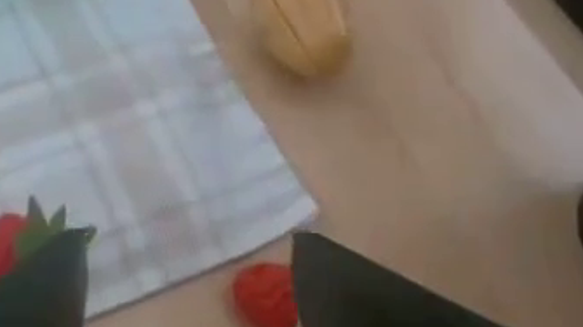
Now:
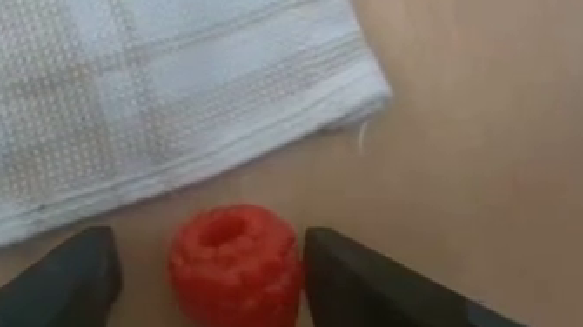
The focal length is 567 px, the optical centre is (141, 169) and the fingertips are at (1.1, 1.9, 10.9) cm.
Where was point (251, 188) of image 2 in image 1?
[261, 258]
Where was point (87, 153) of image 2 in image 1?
[185, 245]
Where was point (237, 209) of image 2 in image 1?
[259, 264]
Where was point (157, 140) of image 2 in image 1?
[216, 237]
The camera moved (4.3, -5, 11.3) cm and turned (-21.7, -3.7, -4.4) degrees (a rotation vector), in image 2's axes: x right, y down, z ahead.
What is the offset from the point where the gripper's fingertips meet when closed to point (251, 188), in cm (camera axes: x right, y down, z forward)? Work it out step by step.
Same point in image 1: (261, 258)
Lens distortion: small
Without the rotation = (261, 258) rotated by (21.7, 3.7, 4.4) degrees = (303, 51)
Parallax in y = 51 − 188 = -137 px
Pixels from centre = 51 − 169 = -118 px
Depth = (focal length × move down − pixels from centre × move ahead) ÷ parallax = (567 × (-5) − (-118) × 11.3) ÷ (-137) = (-2835 − (-1333.4)) ÷ (-137) = -1501.6 ÷ (-137) = 11.0 cm
Right of the camera = (x − centre x) × depth ÷ focal length = (251 − 141) × 11.0 ÷ 567 = 2.1 cm
Down from the camera = (y − centre y) × depth ÷ focal length = (188 − 169) × 11.0 ÷ 567 = 0.4 cm
From the fingertips = (right, down, depth) − fingertips = (2.1, 0.4, 11.0) − (1.1, 1.9, 10.9) = (1.0, -1.5, 0.1) cm
Between the fingers? maybe
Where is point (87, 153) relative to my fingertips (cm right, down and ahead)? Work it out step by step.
Same point in image 1: (185, 245)
Lens distortion: small
Without the rotation = (185, 245) rotated by (21.7, 3.7, 4.4) degrees = (226, 32)
Parallax in x = 226 − 87 = 139 px
Pixels from centre = 226 − 141 = 85 px
Depth = (focal length × move right − pixels from centre × move ahead) ÷ parallax = (567 × 4.3 − 85 × 11.3) ÷ 139 = (2438.1 − 960.5) ÷ 139 = 1477.6 ÷ 139 = 10.6 cm
Right of the camera = (x − centre x) × depth ÷ focal length = (87 − 141) × 10.6 ÷ 567 = -1.0 cm
Down from the camera = (y − centre y) × depth ÷ focal length = (153 − 169) × 10.6 ÷ 567 = -0.3 cm
From the fingertips = (right, down, depth) − fingertips = (-1.0, -0.3, 10.6) − (1.1, 1.9, 10.9) = (-2.1, -2.2, -0.3) cm
Between the fingers? no
